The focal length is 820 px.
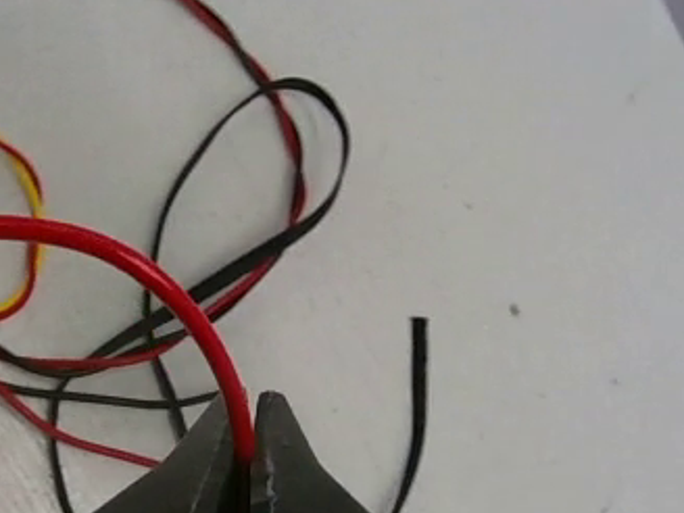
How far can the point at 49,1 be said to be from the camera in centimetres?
32.0

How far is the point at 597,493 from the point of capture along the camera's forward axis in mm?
412

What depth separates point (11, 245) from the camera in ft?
0.959

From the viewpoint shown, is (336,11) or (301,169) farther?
(336,11)

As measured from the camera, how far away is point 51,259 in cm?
29.9

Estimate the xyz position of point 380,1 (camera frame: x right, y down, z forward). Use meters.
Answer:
(0.018, -0.123, 0.407)

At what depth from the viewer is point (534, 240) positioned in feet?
1.395

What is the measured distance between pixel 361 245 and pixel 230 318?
0.074m

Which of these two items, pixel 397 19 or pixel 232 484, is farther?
pixel 397 19

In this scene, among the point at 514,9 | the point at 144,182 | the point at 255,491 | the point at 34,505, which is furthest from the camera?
the point at 514,9

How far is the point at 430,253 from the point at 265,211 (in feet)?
0.282

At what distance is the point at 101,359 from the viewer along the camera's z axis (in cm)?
29.1

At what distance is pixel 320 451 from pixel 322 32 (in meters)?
0.190

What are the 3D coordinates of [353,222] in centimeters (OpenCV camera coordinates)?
(0.5, -1.5, 37.1)

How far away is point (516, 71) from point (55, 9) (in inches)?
9.36

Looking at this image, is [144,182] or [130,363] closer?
[130,363]

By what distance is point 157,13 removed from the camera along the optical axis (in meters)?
0.344

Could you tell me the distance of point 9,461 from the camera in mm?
275

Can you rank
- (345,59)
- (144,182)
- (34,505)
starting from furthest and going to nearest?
1. (345,59)
2. (144,182)
3. (34,505)

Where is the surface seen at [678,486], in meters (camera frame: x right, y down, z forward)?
(0.181, 0.124, 0.442)

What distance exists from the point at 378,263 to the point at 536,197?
0.108m

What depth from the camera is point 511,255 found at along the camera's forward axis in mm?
416
